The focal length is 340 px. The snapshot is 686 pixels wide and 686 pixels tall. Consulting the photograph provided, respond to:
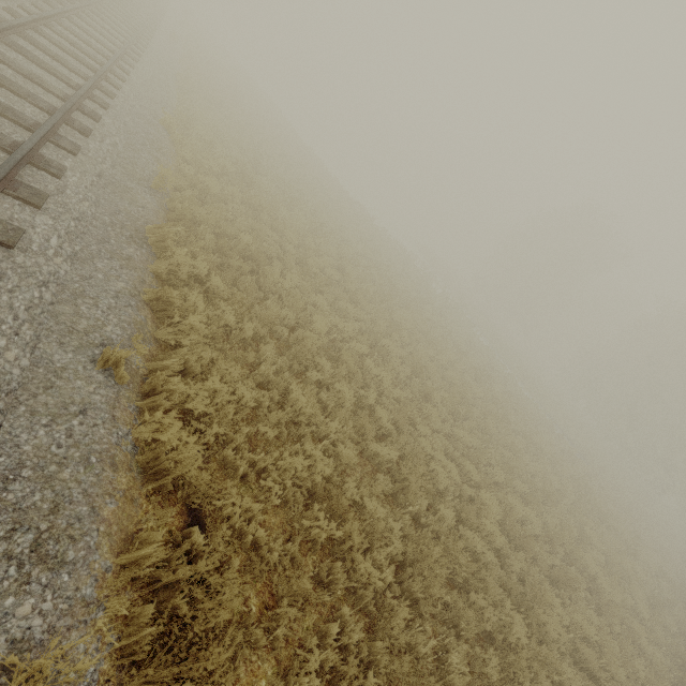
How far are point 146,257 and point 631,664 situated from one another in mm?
13849

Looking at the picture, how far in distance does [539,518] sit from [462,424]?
12.2 ft

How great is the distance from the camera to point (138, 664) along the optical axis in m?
2.83

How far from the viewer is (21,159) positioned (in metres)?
4.95

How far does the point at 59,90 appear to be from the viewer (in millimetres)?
7312

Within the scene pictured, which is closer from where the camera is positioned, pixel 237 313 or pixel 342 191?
pixel 237 313

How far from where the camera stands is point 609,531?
49.5 feet

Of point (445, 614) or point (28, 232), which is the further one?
point (445, 614)

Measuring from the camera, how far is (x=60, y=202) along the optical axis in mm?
5199

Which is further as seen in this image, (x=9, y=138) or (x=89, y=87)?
(x=89, y=87)

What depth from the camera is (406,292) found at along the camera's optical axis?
1898 cm

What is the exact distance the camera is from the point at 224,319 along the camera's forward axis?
626 cm

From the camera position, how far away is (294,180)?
66.1 feet

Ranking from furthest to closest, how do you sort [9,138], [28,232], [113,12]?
[113,12]
[9,138]
[28,232]

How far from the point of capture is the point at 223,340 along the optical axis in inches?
265

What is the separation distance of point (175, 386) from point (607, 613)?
12416 millimetres

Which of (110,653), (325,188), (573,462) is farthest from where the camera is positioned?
(325,188)

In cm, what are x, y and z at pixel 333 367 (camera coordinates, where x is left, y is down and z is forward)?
(22, 57, 816)

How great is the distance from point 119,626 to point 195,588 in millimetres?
658

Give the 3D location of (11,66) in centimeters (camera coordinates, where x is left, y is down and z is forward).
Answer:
(647, -538, 669)

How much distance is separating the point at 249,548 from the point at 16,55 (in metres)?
10.7
